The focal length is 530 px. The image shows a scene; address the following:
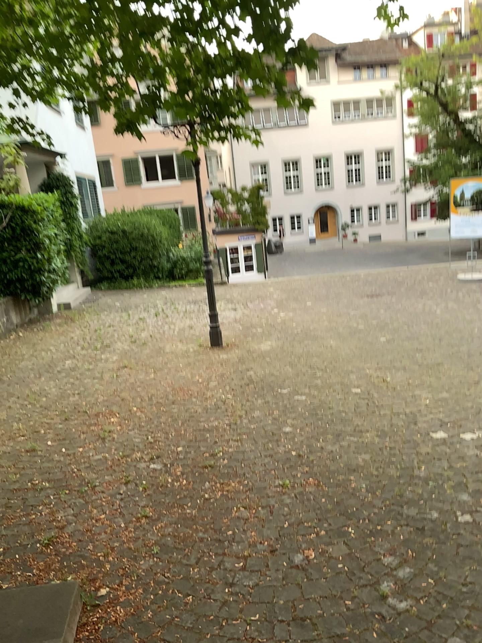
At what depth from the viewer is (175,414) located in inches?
183

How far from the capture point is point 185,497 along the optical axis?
3166 mm

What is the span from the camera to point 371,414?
4.26 m

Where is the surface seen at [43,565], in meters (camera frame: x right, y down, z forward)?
(-0.98, 1.21, 2.64)

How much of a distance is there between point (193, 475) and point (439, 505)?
1501 millimetres

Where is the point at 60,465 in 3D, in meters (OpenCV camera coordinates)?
(-1.29, 1.03, 3.80)

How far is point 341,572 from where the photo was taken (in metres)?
2.36

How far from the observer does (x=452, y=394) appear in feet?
14.9

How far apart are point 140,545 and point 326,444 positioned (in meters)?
1.54

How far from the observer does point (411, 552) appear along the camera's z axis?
8.03ft

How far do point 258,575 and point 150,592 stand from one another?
0.48m

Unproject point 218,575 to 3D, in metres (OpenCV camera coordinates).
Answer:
(-0.11, 1.16, 2.42)

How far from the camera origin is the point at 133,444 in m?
4.06

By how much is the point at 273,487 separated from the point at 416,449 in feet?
3.36

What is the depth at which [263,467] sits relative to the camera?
349 cm

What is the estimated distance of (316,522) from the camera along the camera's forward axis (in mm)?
2770
